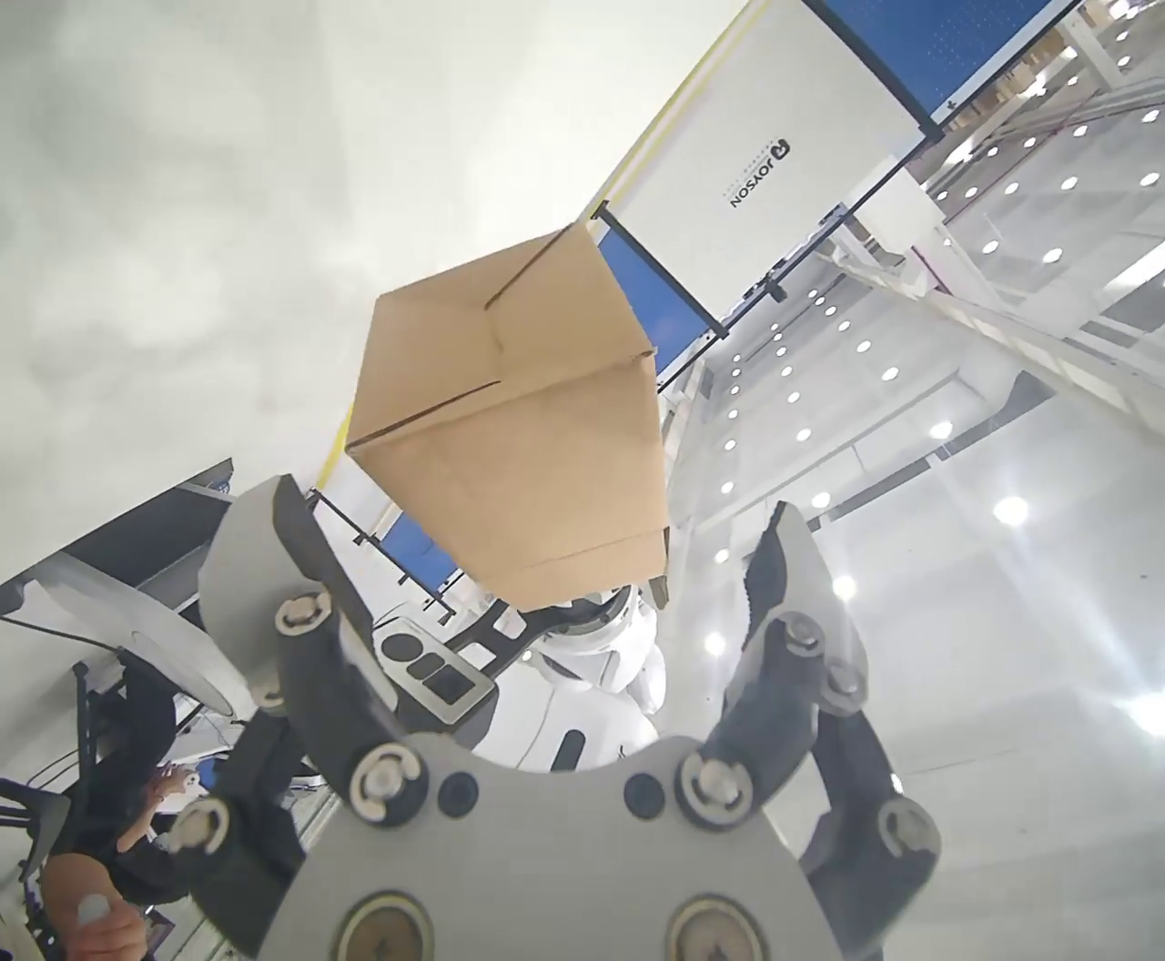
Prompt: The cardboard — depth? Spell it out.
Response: Ten centimetres

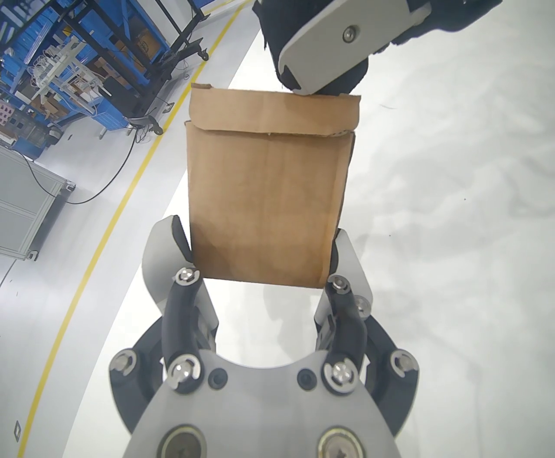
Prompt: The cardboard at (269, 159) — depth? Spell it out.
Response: Ten centimetres

